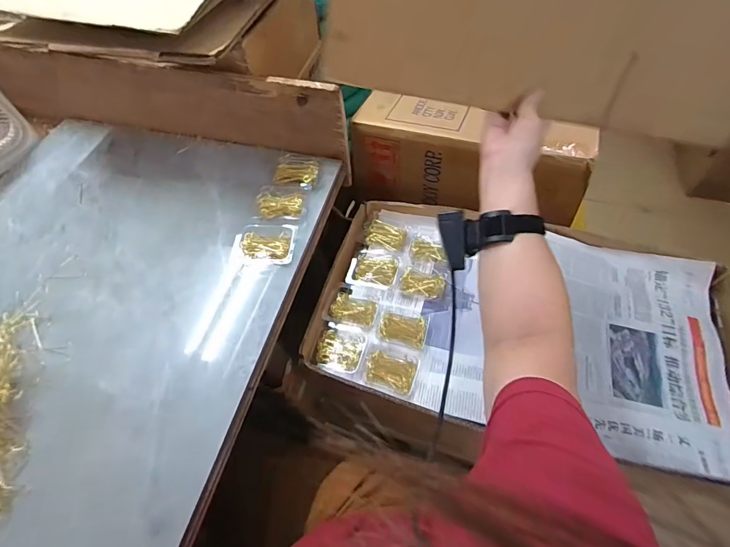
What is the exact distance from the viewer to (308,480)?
0.619 m

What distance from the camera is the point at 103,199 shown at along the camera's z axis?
27.15 inches

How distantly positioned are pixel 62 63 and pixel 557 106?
0.851 meters

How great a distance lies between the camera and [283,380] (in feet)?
2.004

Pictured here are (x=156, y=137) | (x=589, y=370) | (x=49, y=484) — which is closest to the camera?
(x=49, y=484)

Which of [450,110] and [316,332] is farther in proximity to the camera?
[450,110]

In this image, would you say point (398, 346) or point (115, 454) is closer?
point (115, 454)

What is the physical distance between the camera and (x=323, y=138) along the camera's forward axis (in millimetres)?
667

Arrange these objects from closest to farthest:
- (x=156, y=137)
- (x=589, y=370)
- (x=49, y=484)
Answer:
(x=49, y=484), (x=589, y=370), (x=156, y=137)

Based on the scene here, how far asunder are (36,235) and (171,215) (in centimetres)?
22.6

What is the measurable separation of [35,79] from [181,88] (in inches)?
12.58

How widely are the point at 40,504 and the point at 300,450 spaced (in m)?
0.320

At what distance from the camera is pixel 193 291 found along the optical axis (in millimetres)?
578

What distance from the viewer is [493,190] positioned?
0.455 m

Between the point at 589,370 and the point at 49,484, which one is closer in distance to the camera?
the point at 49,484

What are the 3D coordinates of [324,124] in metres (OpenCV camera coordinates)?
(-0.068, -0.248, 0.637)

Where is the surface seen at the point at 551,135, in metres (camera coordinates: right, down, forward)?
(0.368, -0.273, 0.763)

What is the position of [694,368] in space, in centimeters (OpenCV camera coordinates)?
(46.6, 13.3, 56.8)

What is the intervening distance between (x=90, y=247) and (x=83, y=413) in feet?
0.902

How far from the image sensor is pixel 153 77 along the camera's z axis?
2.218ft

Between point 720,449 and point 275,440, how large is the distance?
1.985ft

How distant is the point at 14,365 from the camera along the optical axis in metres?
0.502

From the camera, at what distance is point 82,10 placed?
50.6 cm
